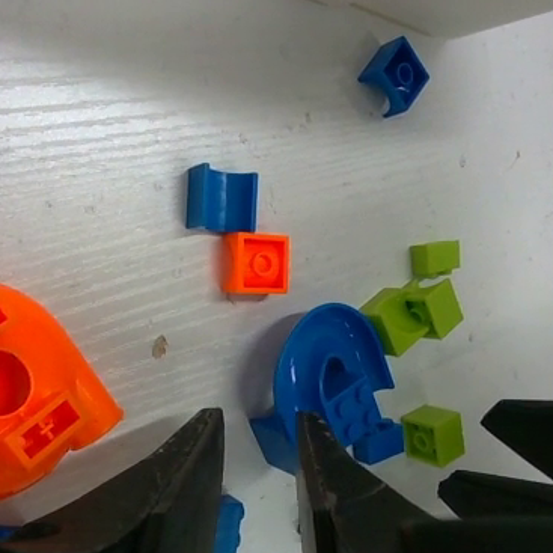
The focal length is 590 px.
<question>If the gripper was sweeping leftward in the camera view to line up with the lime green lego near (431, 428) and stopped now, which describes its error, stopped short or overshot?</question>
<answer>Overshot.</answer>
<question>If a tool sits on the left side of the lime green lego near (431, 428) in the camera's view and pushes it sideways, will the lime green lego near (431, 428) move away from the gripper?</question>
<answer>Yes.</answer>
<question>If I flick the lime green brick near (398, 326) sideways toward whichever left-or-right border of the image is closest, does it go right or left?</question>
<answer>Right.</answer>
